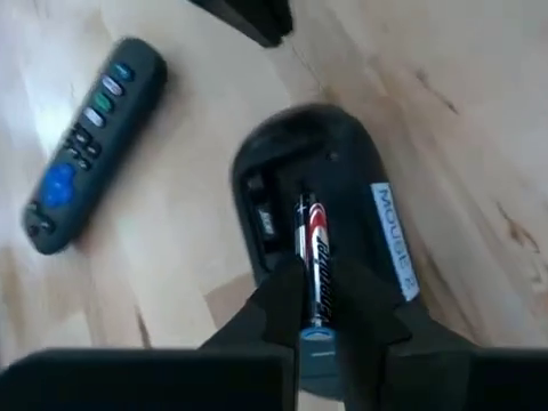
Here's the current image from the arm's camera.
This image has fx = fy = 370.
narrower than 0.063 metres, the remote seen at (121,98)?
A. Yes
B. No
A
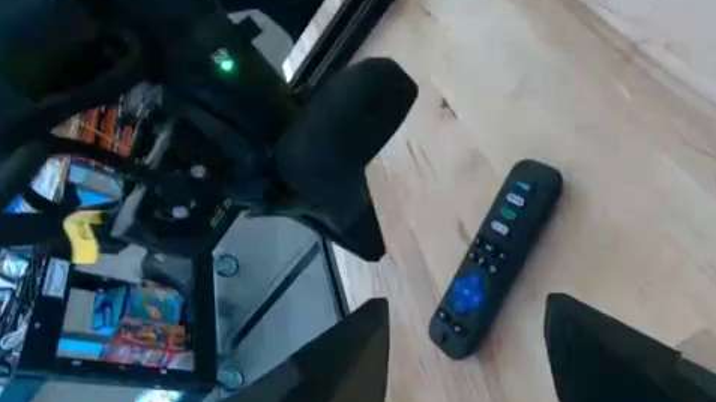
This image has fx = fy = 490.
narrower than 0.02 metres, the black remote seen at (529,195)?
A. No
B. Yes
A
